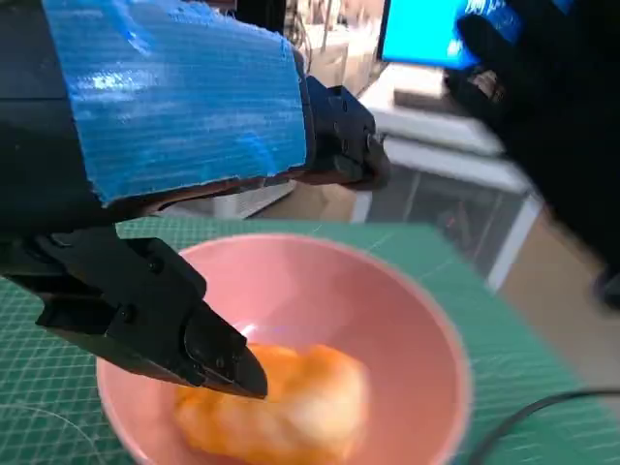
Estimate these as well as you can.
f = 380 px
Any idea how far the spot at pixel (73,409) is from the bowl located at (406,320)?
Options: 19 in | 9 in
9 in
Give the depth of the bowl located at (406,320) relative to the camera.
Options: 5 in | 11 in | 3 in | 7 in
11 in
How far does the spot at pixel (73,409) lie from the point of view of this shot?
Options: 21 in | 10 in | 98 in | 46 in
10 in
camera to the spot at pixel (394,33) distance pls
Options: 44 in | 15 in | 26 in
44 in
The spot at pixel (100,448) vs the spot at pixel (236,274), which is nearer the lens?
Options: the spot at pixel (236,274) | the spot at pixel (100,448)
the spot at pixel (100,448)
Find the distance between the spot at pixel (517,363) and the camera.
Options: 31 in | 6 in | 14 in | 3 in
14 in
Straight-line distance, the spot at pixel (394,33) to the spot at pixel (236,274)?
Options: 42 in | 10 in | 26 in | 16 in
42 in
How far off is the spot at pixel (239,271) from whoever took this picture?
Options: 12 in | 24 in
12 in
